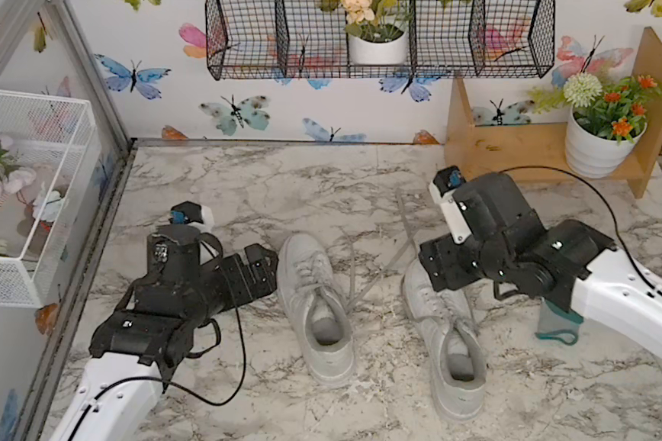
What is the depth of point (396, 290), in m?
1.010
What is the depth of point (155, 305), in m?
0.609
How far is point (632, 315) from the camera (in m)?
0.513
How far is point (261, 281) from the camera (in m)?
0.733
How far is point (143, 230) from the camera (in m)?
1.098
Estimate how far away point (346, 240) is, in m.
1.072
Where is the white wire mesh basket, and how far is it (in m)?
(24, 167), 0.766 m
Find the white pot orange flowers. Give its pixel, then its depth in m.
(605, 118), 0.999 m
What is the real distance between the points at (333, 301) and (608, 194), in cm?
62.0
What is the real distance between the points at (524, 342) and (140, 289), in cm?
62.1
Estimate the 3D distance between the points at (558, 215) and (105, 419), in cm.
88.0
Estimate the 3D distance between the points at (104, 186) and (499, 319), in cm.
85.2
